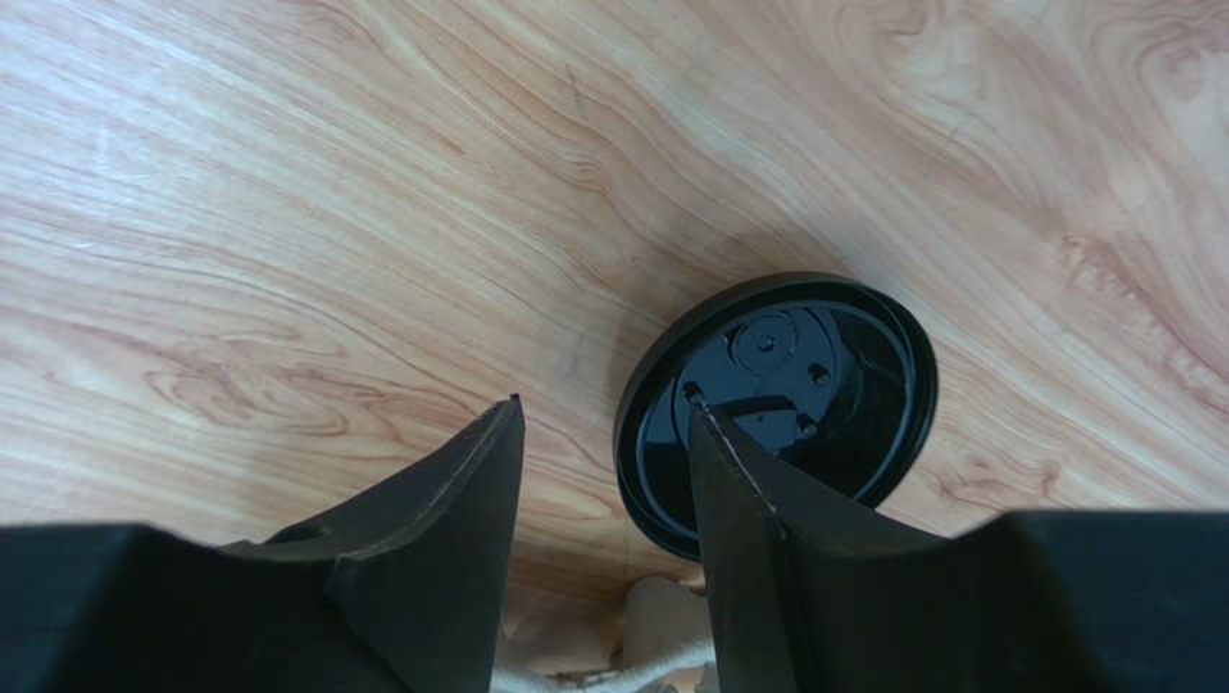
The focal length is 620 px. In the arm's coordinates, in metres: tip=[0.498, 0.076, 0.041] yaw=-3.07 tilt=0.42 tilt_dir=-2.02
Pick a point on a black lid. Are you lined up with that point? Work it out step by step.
Black lid: at (799, 352)
Going straight down, the gripper lands at: (586, 365)
Gap right in the image ~ 0.061 m
Gap up in the image ~ -0.001 m
Image right, in the arm's axes = (cos(yaw), sin(yaw)) = (cos(-3.07), sin(-3.07)) = (-0.997, -0.072)
Image up, in the arm's axes = (-sin(yaw), cos(yaw)) = (0.072, -0.997)
Move = gap right * image right + gap up * image up = 0.061 * (-0.997, -0.072) + (-0.001) * (0.072, -0.997) = (-0.061, -0.003) m
Target = tip + move = (0.498, 0.076) + (-0.061, -0.003) = (0.437, 0.073) m
Length of the move = sqrt((-0.061)**2 + (-0.003)**2) = 0.061 m
Lined up (within 0.02 m)? 0.061 >= 0.02, so no
